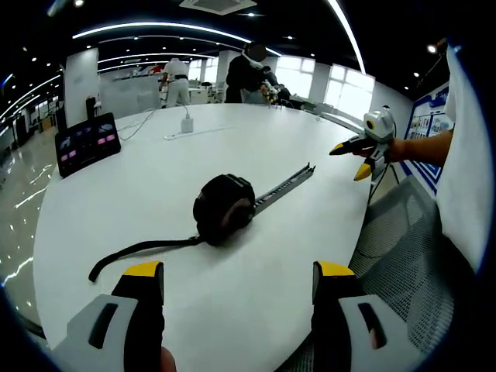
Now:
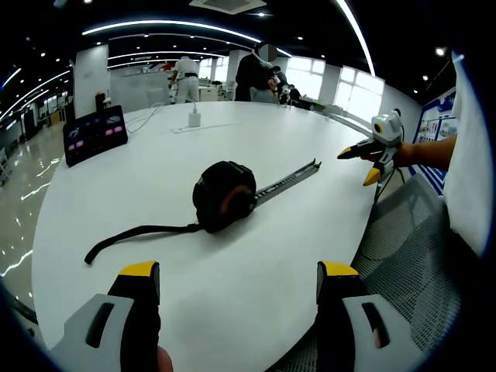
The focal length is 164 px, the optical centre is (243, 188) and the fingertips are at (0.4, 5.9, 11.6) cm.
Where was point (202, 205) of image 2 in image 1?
[203, 219]
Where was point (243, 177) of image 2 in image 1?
[243, 191]
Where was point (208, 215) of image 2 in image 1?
[208, 229]
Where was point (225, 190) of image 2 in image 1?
[226, 204]
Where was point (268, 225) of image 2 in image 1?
[267, 233]
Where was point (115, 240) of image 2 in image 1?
[117, 256]
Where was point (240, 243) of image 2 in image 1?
[241, 253]
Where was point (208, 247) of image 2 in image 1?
[210, 259]
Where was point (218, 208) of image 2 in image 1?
[220, 222]
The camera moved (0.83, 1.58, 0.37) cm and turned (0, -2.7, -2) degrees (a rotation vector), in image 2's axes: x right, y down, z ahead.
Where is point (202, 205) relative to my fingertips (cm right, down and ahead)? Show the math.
In image 1: (203, 219)
Lens distortion: too large to triangulate
Depth by eye ~ 19.0 cm
Right of the camera ~ -4.9 cm
Down from the camera ~ 2.0 cm
From the fingertips = (right, down, depth) - fingertips = (-4.9, 2.0, 19.0) - (0.4, 5.9, 11.6) = (-5.3, -3.9, 7.4) cm
Between the fingers? no
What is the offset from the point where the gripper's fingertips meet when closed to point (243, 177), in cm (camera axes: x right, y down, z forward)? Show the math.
In image 1: (243, 191)
Lens distortion: small
With the camera's turn undone = (243, 191) rotated by (0, 2.7, 2) degrees = (251, 191)
Parallax in y = 191 - 177 = 14 px
Pixels from centre = 191 - 188 = 3 px
Depth = (focal length * move down - pixels from centre * move ahead) / parallax = (164 * 1.58 - 3 * 0.37) / 14 = (259.12 - 1.11) / 14 = 258.01 / 14 = 18.4 cm
Right of the camera = (x - centre x) * depth / focal length = (243 - 243) * 18.4 / 164 = 0.0 cm
Down from the camera = (y - centre y) * depth / focal length = (177 - 188) * 18.4 / 164 = -1.2 cm
From the fingertips = (right, down, depth) - fingertips = (0.0, -1.2, 18.4) - (0.4, 5.9, 11.6) = (-0.4, -7.1, 6.8) cm
Between the fingers? no
